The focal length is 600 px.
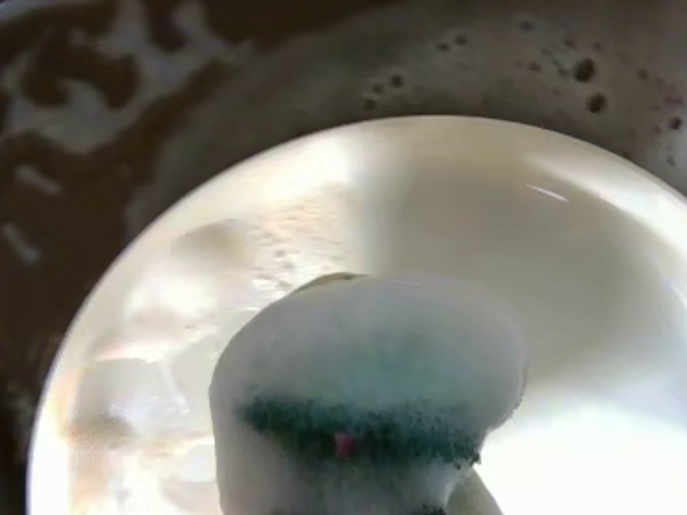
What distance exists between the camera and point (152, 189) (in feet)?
0.509

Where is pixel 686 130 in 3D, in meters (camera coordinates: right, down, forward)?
(0.085, -0.031, 0.145)

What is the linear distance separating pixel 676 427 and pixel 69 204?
6.67 inches

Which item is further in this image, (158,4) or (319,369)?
(158,4)

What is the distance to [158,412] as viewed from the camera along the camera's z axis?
0.164 m

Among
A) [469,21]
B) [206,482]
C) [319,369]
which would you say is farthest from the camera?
[206,482]

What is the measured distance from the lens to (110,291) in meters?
0.159

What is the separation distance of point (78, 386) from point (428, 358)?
116 millimetres

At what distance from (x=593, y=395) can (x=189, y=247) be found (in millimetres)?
112

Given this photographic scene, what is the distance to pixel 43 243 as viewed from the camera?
159 mm

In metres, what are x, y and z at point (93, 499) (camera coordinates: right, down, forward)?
(-0.069, 0.067, 0.167)

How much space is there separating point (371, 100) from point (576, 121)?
5.1 cm

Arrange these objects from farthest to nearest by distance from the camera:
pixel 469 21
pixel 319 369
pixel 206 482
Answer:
1. pixel 206 482
2. pixel 469 21
3. pixel 319 369

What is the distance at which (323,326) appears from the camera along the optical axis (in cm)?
8.6

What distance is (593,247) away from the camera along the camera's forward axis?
150mm

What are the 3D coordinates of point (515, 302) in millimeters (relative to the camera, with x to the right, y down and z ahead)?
(44, 12, 154)

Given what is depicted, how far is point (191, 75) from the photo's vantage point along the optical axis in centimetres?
15.1

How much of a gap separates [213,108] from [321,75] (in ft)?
0.092

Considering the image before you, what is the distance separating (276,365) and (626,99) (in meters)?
0.113

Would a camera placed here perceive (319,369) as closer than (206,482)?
Yes

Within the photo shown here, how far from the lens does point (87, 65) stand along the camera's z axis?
0.152 m

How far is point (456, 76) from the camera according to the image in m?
0.147
